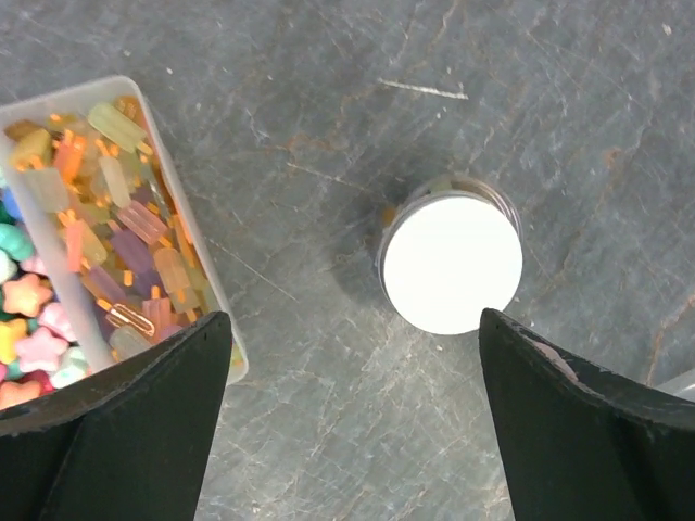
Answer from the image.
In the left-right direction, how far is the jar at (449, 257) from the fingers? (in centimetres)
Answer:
right 5.4
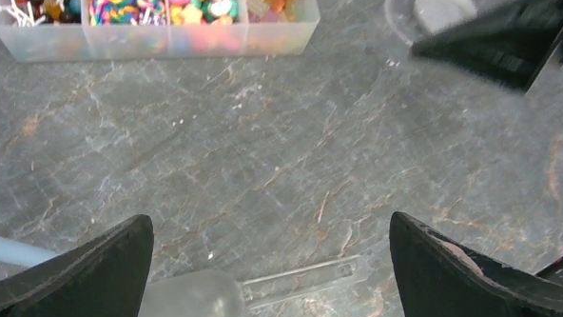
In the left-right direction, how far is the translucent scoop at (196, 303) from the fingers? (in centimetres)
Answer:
left 6.4
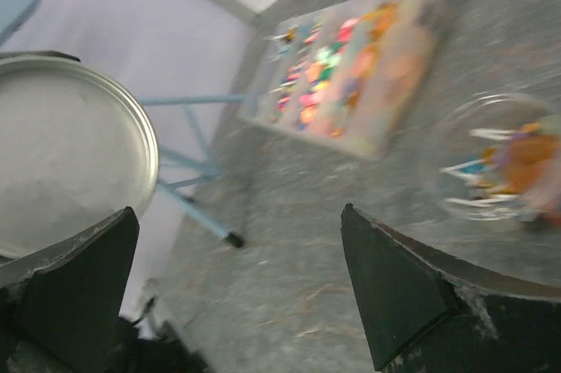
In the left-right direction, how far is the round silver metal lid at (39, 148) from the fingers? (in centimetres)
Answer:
left 8.2
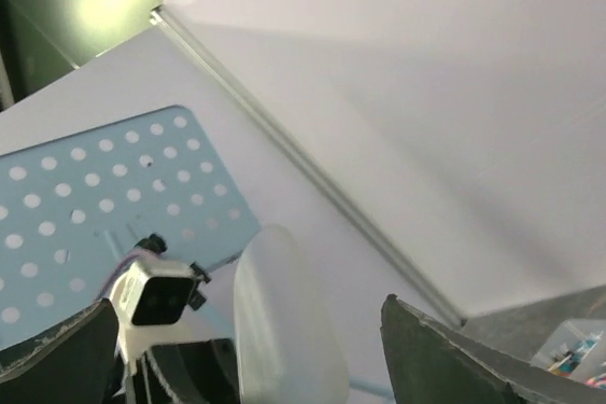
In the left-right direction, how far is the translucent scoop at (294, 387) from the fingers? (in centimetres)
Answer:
right 2.2
